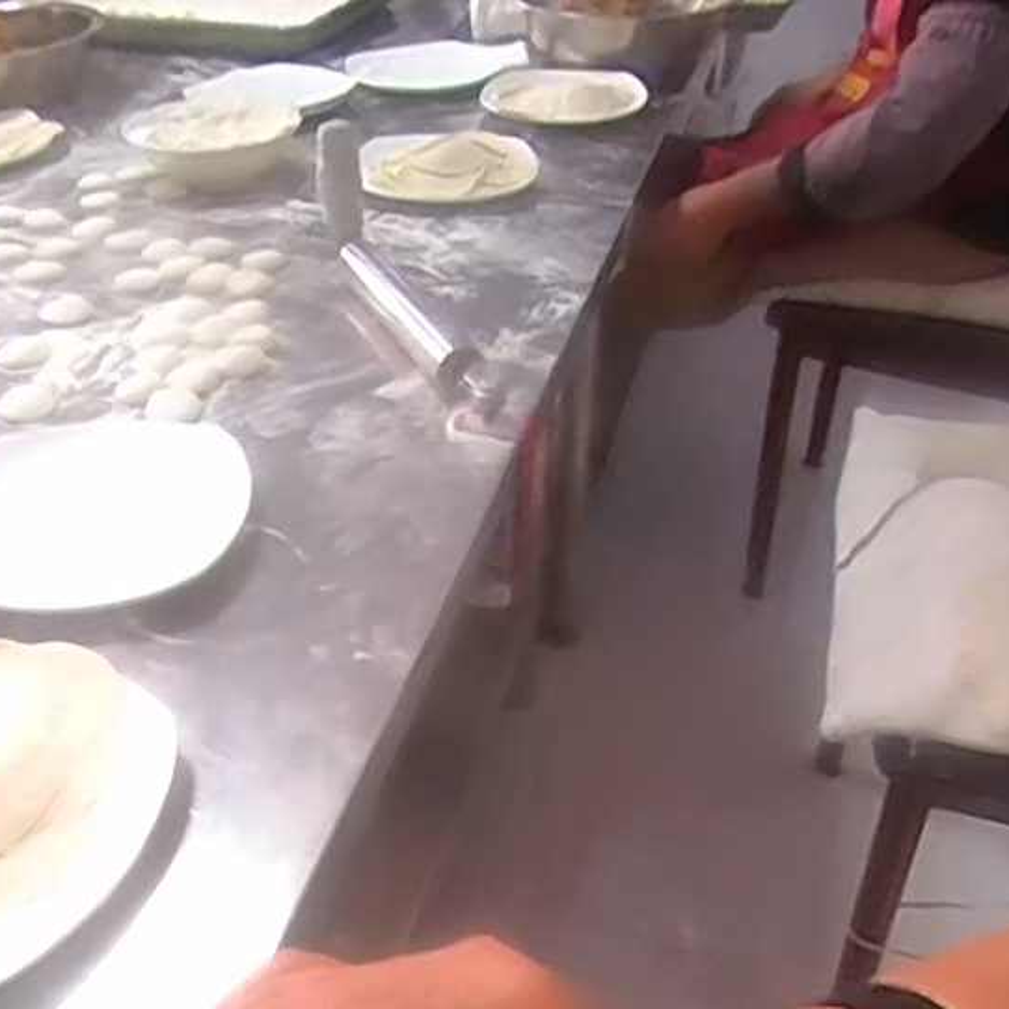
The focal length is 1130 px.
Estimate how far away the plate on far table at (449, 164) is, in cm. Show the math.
Edge pixels: (360, 174), (539, 162)
True size: about 17.3 cm
Size in the image = sqrt((539 - 360)^2 + (174 - 162)^2) = 179 px
Depth = focal length * true size / size in the image = 1130 * 17.3 / 179 = 109.2 cm
